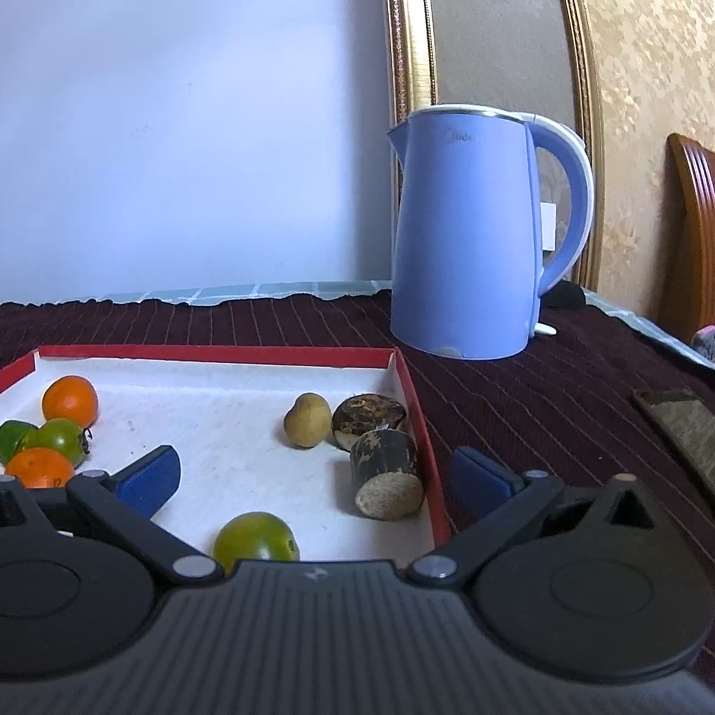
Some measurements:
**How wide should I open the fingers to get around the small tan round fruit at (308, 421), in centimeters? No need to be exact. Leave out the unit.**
3

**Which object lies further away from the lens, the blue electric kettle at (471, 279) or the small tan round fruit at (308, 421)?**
blue electric kettle

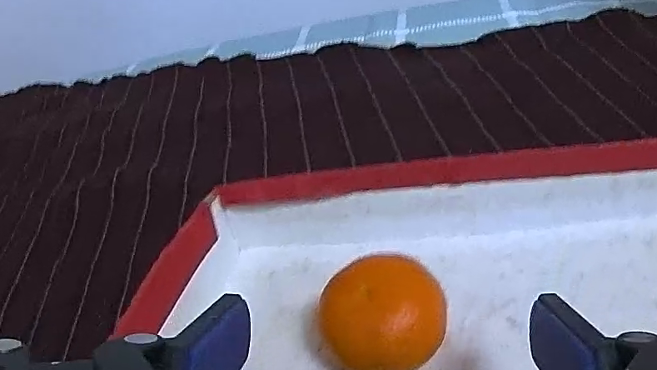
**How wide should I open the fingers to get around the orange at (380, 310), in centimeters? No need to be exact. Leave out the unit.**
4

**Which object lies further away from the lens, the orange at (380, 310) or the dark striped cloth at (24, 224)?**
dark striped cloth

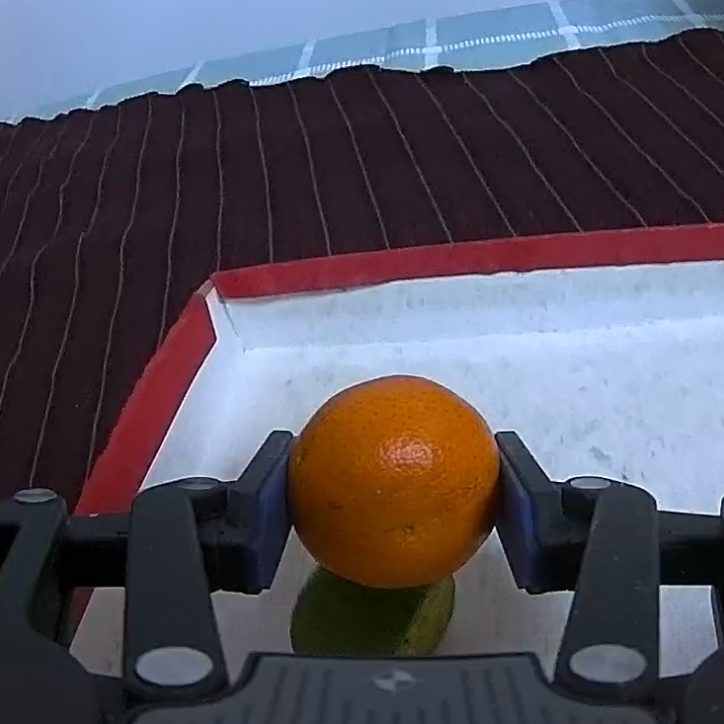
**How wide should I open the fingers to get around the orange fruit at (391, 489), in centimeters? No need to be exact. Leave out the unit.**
4

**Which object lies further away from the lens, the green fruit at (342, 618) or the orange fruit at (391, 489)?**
green fruit

